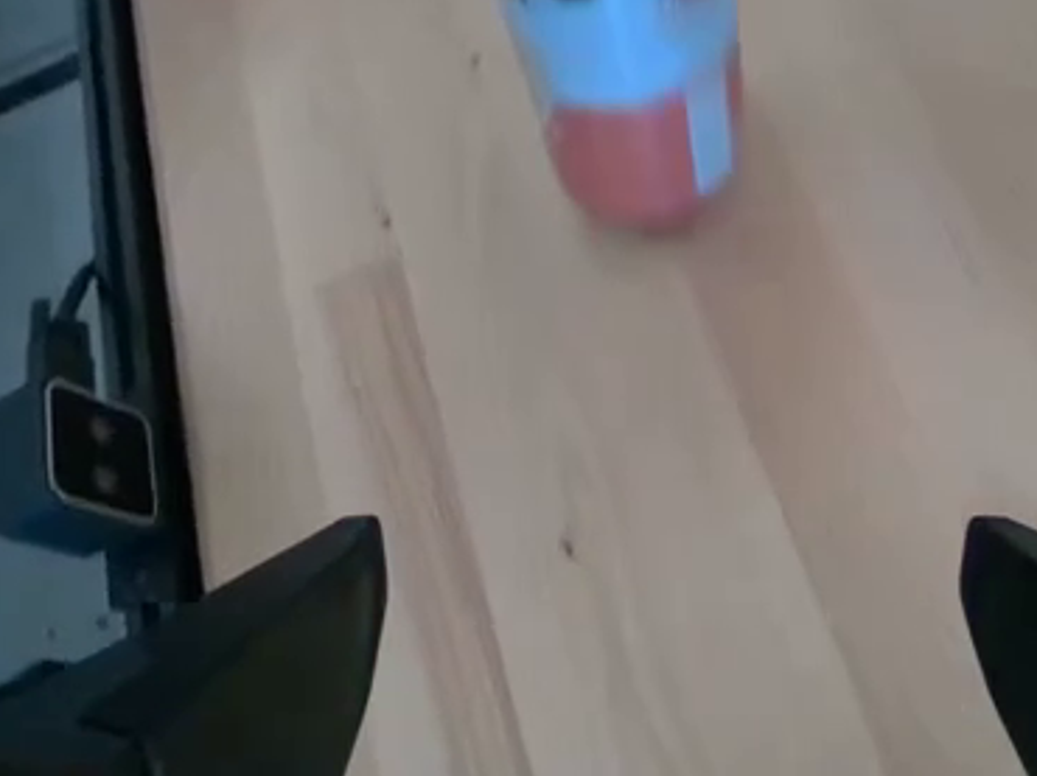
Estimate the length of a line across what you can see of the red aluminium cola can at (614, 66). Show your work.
True size ≈ 6.2 cm
Edge pixels: (528, 72), (738, 58)
Size in pixels = √((738 − 528)² + (72 − 58)²) = 210 px
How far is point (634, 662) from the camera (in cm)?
26.7
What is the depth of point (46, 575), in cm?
126.9
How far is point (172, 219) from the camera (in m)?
0.370
